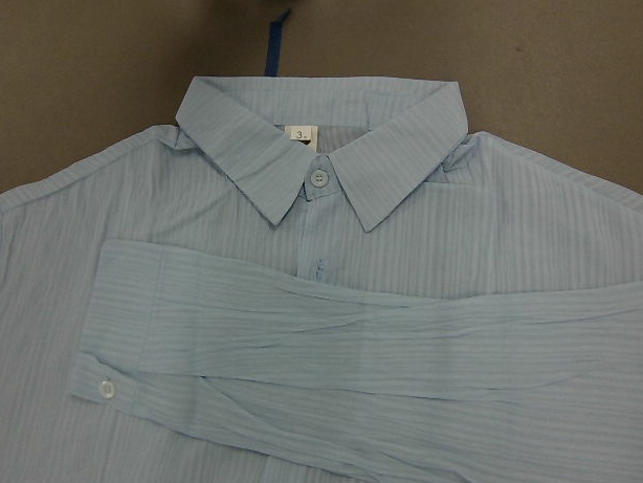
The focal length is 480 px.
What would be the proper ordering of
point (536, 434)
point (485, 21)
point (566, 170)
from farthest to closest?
point (485, 21), point (566, 170), point (536, 434)

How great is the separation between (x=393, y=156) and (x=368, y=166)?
1.9 centimetres

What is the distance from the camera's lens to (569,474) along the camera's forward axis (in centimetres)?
29.3

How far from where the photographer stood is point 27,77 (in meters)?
0.408

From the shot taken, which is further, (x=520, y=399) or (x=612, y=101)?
(x=612, y=101)

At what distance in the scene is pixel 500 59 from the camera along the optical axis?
14.00 inches

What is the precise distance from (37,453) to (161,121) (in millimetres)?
257

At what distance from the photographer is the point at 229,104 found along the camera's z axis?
369mm

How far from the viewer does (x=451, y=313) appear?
322mm

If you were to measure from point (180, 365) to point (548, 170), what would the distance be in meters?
0.288

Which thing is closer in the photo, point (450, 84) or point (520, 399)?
point (520, 399)

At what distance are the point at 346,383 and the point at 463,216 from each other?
139mm

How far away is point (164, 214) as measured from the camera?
1.196 ft

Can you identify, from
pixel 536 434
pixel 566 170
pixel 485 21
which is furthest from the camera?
pixel 485 21

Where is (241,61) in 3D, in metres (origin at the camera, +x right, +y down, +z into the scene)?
(-0.064, -0.143, 0.385)

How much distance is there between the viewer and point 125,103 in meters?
0.391

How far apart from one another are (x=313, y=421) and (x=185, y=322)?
0.369 ft

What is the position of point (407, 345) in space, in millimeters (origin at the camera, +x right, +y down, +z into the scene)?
(57, 69, 322)

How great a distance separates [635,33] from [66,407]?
1.599 feet

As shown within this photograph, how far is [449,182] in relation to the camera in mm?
340

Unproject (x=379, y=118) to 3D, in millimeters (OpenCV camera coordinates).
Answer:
(43, -91, 358)

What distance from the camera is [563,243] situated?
323 mm
